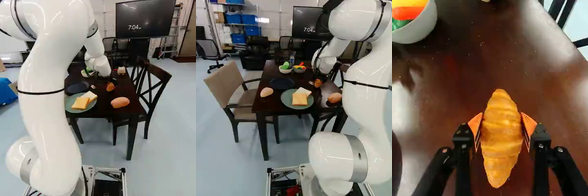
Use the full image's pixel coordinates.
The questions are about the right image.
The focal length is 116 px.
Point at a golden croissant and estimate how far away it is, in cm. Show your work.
Position in the image: (500, 149)
Edge pixels: (495, 90), (506, 180)
Apparent span = √((506 − 495)² + (180 − 90)²) = 91 px
Physical span ≈ 13.2 cm
Distance = focal length × physical span ÷ apparent span = 116 × 13.2 ÷ 91 = 16.8 cm
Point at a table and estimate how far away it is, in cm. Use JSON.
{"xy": [574, 138], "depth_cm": 19.8}
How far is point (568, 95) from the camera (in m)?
0.22
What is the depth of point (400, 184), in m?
0.21
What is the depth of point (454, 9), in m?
0.33
